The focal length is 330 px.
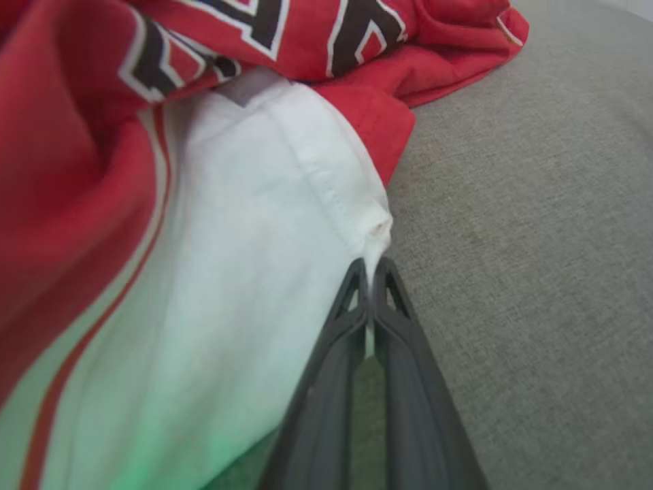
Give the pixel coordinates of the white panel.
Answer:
[256, 224]

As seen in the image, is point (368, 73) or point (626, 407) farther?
point (368, 73)

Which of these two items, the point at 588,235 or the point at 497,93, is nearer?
the point at 588,235

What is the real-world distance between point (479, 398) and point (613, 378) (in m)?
0.051

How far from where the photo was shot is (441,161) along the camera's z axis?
0.467 feet

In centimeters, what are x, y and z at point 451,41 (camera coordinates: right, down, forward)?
(6.2, -10.2, 15.8)

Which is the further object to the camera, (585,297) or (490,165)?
(490,165)

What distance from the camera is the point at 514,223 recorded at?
0.129m

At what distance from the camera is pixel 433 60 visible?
6.01 inches

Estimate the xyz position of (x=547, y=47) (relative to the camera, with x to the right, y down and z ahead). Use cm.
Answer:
(15.0, -13.6, 20.6)

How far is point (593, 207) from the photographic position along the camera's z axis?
0.446 ft

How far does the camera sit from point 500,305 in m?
0.108

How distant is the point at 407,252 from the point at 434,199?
0.101 ft

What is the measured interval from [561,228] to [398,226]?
76mm

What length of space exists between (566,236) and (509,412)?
0.082m

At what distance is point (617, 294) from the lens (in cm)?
11.3

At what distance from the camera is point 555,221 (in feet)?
0.429

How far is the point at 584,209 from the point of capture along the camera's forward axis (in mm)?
135
